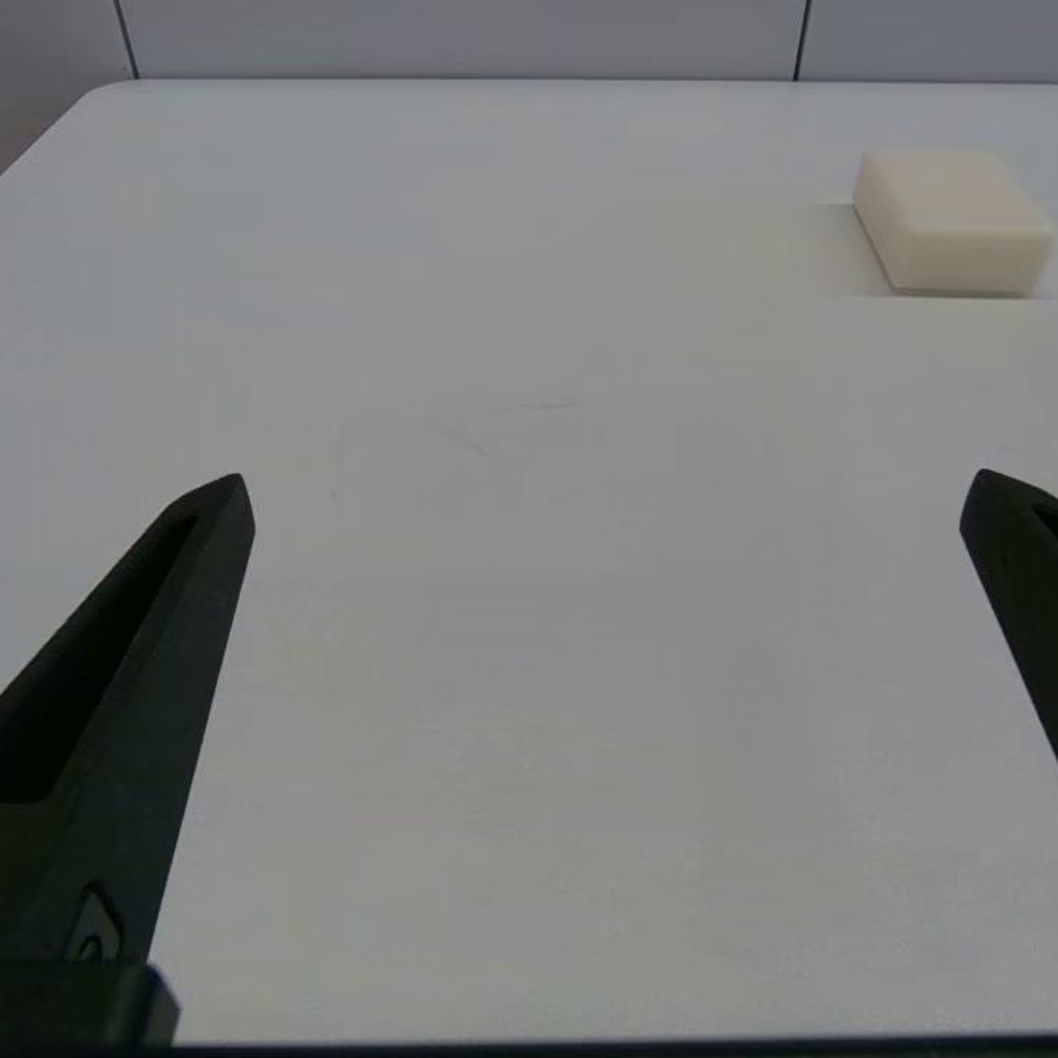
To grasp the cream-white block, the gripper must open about 0.08 m.
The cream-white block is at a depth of 0.37 m.
